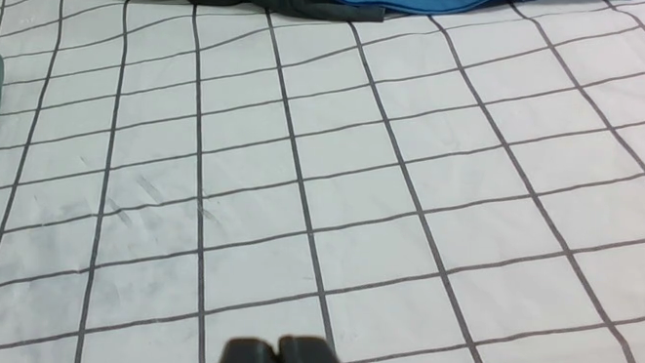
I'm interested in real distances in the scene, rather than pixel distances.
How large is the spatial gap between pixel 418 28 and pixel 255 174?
0.512 feet

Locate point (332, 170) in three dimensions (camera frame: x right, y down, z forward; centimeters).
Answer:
(0.4, -0.5, 41.6)

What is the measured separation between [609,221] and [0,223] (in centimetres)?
27.3

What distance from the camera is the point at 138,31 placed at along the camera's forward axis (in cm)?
57.1

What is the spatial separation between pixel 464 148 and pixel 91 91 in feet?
0.744

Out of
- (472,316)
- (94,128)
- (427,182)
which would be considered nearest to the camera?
(472,316)

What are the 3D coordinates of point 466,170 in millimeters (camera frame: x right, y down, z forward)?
(64, -5, 403)

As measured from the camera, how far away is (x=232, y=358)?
0.350 feet

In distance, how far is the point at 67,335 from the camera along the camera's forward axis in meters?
0.347

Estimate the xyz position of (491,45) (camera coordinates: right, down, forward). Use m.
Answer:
(0.092, -0.074, 0.493)

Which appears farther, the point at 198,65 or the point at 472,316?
the point at 198,65

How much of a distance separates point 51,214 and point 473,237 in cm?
19.8

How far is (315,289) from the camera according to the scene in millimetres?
352

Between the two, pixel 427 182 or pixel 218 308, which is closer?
pixel 218 308

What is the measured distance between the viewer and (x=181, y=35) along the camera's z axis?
1.826 ft

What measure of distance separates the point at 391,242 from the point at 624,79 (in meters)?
0.160

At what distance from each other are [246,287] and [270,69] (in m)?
0.181

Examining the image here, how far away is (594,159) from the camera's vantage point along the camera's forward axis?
0.399 meters

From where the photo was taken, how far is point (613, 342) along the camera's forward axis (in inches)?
12.35

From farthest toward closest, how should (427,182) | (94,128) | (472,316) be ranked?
(94,128), (427,182), (472,316)

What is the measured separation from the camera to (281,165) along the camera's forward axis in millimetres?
425

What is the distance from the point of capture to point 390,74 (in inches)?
18.96
